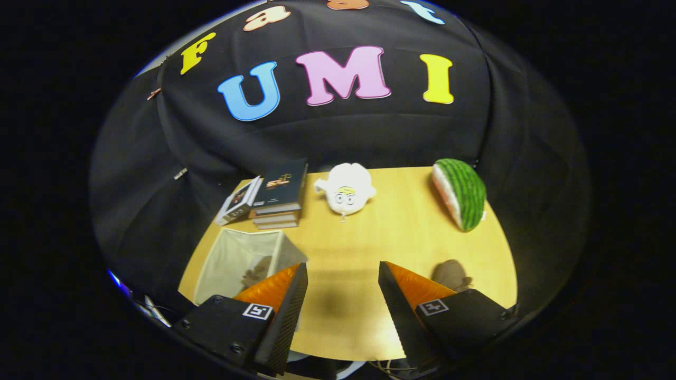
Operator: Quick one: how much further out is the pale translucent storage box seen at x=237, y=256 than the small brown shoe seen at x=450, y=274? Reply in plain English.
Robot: The depth of the pale translucent storage box seen at x=237, y=256 exceeds that of the small brown shoe seen at x=450, y=274 by 102 mm.
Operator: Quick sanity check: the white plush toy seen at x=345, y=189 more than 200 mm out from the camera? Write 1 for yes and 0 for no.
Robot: 1
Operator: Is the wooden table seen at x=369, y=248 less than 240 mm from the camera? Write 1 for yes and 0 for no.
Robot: 0
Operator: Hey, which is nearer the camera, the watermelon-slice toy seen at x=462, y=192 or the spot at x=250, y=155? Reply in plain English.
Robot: Out of the watermelon-slice toy seen at x=462, y=192 and the spot at x=250, y=155, closest to the camera is the watermelon-slice toy seen at x=462, y=192.
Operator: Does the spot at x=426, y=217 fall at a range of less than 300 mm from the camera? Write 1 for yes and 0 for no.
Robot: 0
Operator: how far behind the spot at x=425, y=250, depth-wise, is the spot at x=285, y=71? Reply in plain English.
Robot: Seen from the camera, the spot at x=285, y=71 lies further off than the spot at x=425, y=250 by about 97 mm.
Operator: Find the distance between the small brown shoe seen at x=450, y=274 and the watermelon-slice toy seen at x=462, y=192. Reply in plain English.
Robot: The segment joining the small brown shoe seen at x=450, y=274 and the watermelon-slice toy seen at x=462, y=192 has a length of 251 mm.
